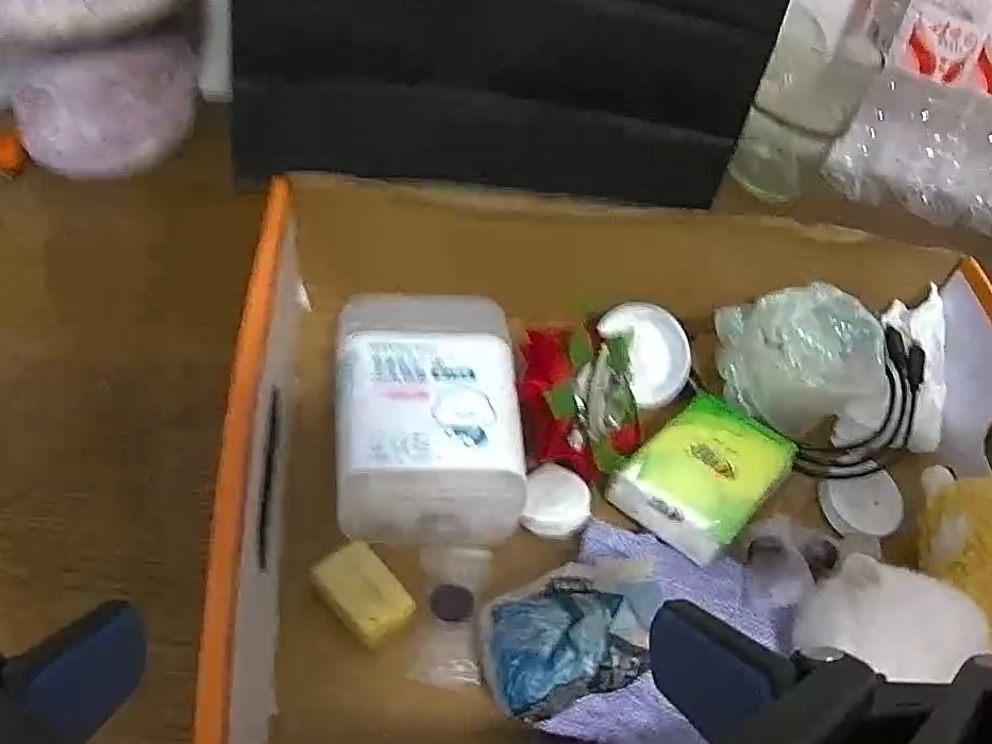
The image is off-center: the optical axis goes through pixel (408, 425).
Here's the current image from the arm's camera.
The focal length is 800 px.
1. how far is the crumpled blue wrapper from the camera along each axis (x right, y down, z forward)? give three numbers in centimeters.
[4.8, 7.0, 23.3]
